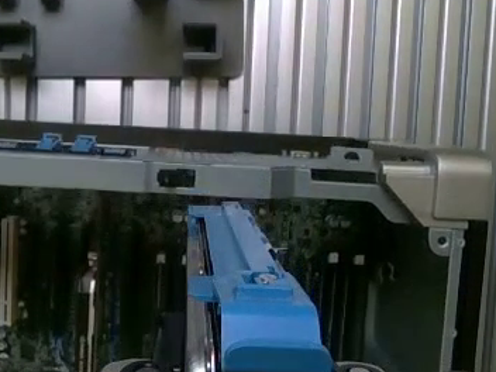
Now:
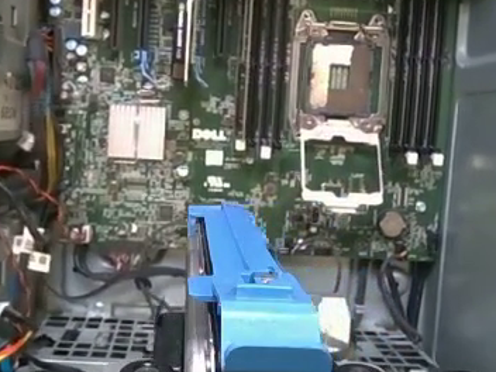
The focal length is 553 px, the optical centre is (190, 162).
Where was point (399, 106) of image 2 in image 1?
out of view
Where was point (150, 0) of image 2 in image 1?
[67, 284]
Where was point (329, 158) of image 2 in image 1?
out of view
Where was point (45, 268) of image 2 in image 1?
out of view
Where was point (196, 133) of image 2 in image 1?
out of view
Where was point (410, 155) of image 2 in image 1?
out of view
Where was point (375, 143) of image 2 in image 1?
out of view
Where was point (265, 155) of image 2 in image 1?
out of view
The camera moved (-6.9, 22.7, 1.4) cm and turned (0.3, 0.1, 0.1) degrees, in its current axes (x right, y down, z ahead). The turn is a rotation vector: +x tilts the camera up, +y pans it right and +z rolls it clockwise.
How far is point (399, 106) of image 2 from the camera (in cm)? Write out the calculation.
Match in image 1: out of view, so can't triangulate
Depth by eye: about 44.0 cm
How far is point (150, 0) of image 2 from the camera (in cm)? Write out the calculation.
Match in image 1: (67, 284)
Lens distortion: small
Corrected for the turn = (67, 284) rotated by (-0.3, -0.1, -0.1) degrees = (66, 287)
Disparity in y = 287 - 0 = 287 px
Pixels from centre = 287 - 162 = 125 px
Depth = (focal length * move down - pixels from centre * move ahead) / disparity = (553 * 22.7 - 125 * 1.4) / 287 = (12553.1 - 175) / 287 = 12378.1 / 287 = 43.1 cm
